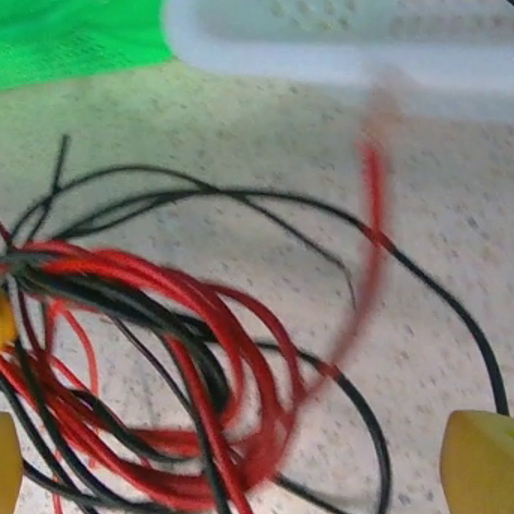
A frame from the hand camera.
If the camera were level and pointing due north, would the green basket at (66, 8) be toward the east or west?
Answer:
west
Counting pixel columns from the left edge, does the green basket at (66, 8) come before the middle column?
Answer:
yes
